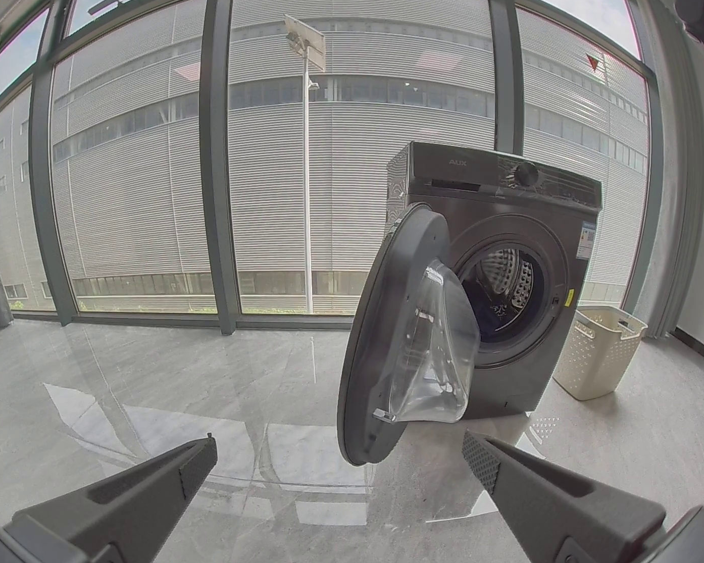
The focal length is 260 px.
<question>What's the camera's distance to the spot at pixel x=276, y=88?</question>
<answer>Approximately 111.9 centimeters.</answer>
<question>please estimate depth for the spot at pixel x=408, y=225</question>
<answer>Approximately 31.7 centimeters.</answer>
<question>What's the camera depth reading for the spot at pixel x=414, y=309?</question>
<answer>Approximately 32.4 centimeters.</answer>
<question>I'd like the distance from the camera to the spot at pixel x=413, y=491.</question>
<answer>Approximately 56.0 centimeters.</answer>
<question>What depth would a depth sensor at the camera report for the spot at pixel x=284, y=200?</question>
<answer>Approximately 129.6 centimeters.</answer>
